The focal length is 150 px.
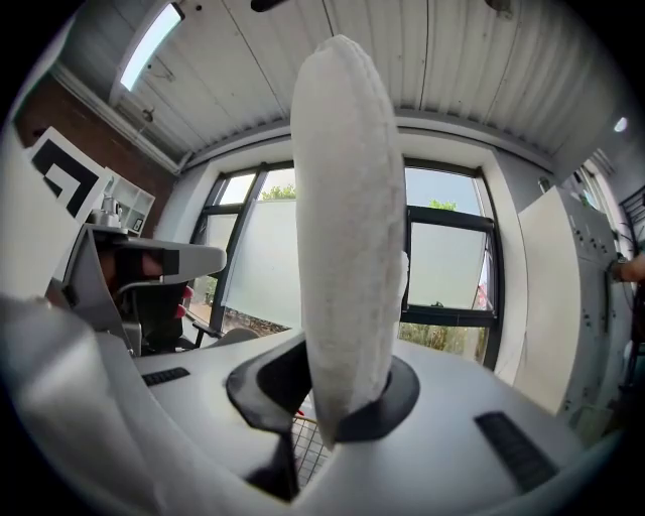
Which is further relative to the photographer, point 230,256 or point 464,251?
point 230,256

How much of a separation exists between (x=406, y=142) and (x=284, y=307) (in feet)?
6.187

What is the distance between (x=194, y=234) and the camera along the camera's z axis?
173.6 cm

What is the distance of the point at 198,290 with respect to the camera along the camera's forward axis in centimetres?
166.8

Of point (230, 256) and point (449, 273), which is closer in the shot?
point (449, 273)

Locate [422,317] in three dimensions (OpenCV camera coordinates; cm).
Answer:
(68.5, 45.1, 92.2)

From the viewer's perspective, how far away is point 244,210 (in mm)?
1576

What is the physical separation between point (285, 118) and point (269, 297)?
194.0cm

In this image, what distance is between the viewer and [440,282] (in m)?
1.020

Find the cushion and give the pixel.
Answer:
(343, 223)

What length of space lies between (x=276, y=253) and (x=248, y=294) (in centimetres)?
50.0

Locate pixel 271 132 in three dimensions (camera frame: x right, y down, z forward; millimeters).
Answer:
(-605, -1361, 1377)

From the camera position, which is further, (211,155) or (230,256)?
(211,155)

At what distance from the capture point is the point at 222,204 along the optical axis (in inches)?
71.84

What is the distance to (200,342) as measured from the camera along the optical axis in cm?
96.7

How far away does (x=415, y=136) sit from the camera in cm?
104.7

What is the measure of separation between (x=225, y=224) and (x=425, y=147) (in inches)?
95.12

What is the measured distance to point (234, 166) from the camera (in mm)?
1854
